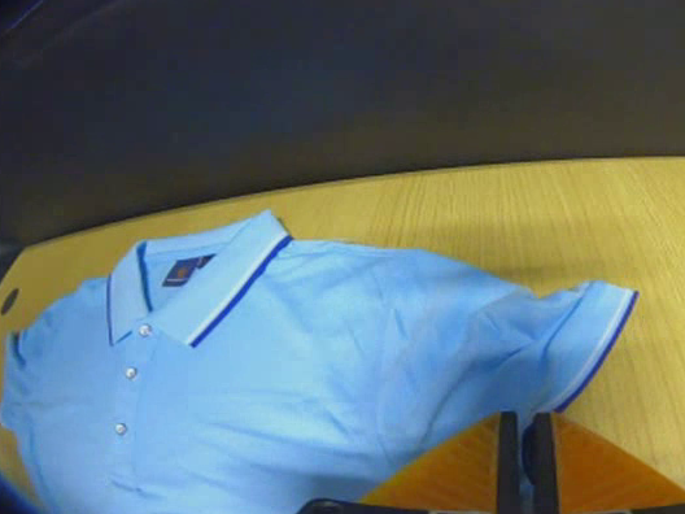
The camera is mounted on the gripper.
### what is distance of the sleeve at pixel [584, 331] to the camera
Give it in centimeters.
15.7

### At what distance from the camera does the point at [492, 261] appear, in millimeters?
227

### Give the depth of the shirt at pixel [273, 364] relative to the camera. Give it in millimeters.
215

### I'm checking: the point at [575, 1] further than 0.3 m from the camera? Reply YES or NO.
NO

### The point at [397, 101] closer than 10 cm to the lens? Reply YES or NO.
NO

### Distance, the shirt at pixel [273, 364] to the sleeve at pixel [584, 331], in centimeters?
15.8

